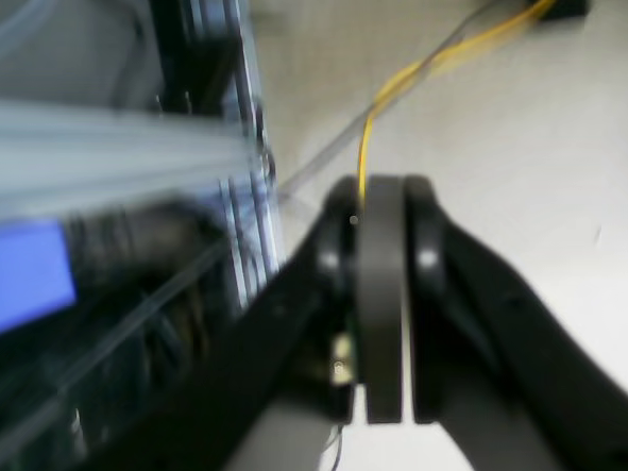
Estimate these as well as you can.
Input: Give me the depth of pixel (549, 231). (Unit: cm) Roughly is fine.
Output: roughly 58 cm
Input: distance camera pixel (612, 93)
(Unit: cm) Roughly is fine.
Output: roughly 55 cm
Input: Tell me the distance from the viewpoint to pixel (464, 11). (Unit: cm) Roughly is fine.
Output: roughly 56 cm
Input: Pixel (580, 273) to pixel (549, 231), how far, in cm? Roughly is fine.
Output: roughly 6 cm
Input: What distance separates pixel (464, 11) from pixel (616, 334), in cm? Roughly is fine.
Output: roughly 37 cm
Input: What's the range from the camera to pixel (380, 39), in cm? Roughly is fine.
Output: roughly 58 cm
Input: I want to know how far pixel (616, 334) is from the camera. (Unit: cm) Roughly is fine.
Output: roughly 59 cm
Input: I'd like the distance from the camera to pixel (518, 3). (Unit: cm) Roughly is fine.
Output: roughly 55 cm
